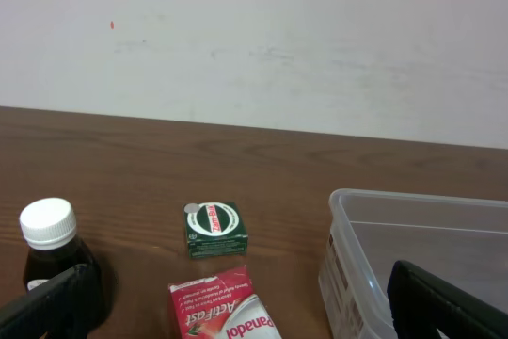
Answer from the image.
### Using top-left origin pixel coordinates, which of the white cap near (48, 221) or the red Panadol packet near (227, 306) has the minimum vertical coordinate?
the white cap

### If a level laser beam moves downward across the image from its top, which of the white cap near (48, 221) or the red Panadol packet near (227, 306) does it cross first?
the white cap

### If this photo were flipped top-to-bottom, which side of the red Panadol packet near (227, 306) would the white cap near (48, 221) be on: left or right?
left

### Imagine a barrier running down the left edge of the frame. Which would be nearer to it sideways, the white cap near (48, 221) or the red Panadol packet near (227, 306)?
the white cap

